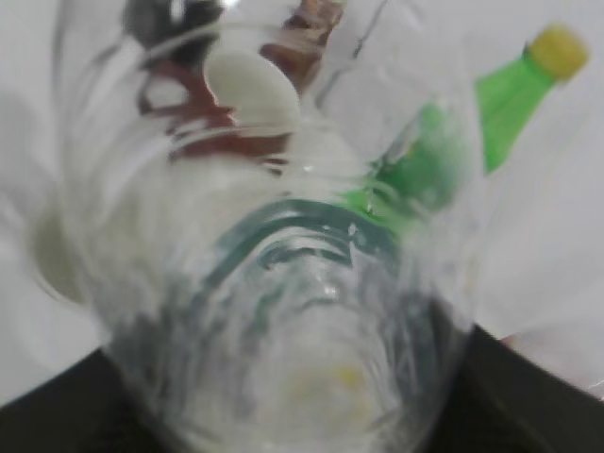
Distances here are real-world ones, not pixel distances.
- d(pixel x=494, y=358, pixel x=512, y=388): 1.0 cm.
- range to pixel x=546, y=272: 44.3 cm.
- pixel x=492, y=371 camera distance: 7.5 cm.
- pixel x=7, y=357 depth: 32.1 cm.
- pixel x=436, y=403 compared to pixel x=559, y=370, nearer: Pixel x=436, y=403.
